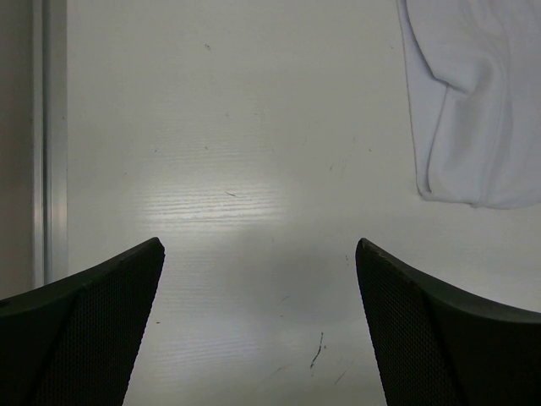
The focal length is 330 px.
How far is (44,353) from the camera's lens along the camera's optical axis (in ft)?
0.234

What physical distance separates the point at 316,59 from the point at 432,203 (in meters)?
0.212

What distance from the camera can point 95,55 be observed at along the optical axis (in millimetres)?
362

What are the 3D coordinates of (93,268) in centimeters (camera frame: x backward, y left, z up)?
(-10.6, 5.7, -2.0)

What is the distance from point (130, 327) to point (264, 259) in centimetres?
25.2

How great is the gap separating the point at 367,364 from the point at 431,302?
0.330 meters

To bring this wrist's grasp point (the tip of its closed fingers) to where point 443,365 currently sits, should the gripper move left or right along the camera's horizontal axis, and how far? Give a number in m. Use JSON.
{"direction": "right", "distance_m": 0.044}

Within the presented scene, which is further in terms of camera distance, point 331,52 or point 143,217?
point 331,52

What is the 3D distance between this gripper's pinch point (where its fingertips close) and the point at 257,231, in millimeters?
215

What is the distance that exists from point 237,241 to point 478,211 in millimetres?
280

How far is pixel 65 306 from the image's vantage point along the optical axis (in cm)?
7.9

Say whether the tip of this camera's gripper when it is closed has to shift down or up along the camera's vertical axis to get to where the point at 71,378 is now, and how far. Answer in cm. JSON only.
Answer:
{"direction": "down", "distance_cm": 2.6}

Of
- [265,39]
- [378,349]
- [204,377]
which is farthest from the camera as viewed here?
[265,39]

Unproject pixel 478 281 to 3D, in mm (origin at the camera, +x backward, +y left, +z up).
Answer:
(-378, -238, -86)

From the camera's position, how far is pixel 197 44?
0.371 metres

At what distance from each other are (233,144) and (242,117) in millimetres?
32

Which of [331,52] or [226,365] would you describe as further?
[331,52]

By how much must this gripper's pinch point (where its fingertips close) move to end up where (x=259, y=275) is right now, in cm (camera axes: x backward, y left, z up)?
(-21.2, 0.5, -5.8)

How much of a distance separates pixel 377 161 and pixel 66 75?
0.357 metres

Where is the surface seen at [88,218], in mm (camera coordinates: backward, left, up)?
(-351, 194, -13)

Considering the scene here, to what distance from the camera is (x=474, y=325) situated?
0.061 m

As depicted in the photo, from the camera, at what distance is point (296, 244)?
36.6 centimetres

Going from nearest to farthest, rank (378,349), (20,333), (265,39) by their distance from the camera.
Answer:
(20,333) < (378,349) < (265,39)

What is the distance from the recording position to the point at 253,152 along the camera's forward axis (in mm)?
368

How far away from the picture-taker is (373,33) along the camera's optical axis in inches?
15.25

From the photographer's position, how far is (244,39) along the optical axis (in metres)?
0.375
